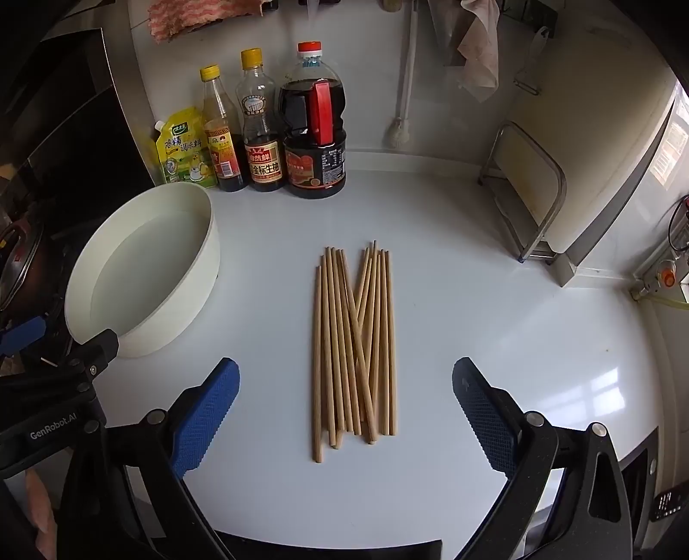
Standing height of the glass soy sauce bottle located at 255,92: 21.1 centimetres
